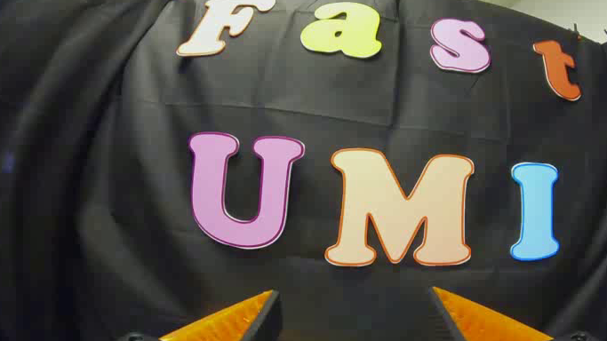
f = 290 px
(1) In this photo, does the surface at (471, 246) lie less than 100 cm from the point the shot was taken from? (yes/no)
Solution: yes
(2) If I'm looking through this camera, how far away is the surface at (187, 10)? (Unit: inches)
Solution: 36.7 in
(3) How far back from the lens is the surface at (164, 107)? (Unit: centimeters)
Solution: 77.7 cm
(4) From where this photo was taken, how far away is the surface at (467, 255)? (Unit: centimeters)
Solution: 54.1 cm
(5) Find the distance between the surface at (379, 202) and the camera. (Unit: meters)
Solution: 0.602 m
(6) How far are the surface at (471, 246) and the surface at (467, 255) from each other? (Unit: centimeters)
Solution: 2.6 cm
